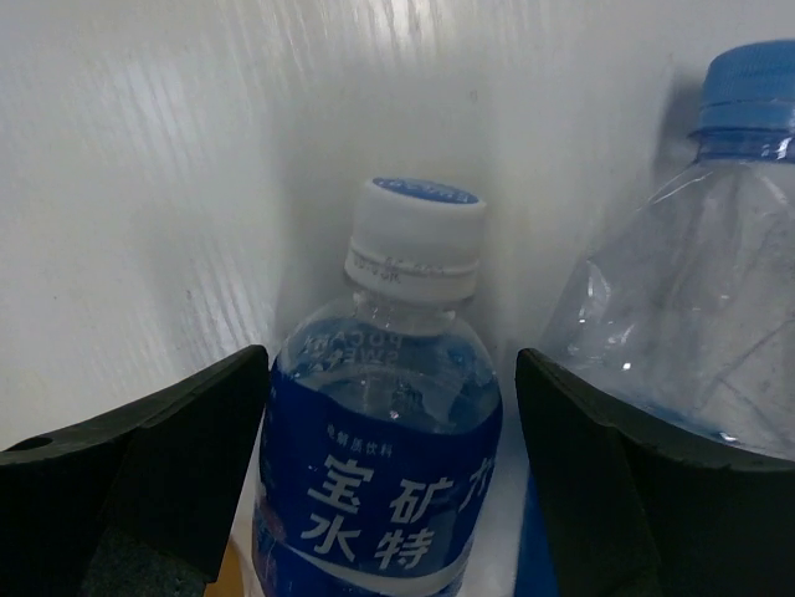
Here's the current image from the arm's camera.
Q: If a banner gradually covered the image from the bottom up, which of the blue-capped bottle at (385, 411) or the blue cap at (749, 86) would be hidden first?
A: the blue-capped bottle
Q: A caption banner slides in from one edge of the photo. From which edge, bottom or top, must it come to cover the blue cap at (749, 86) before the blue-capped bottle at (385, 411)?
A: top
Q: Asked which side of the blue-capped bottle at (385, 411) the blue cap at (749, 86) is on, which answer would be the truth, left or right?
A: right
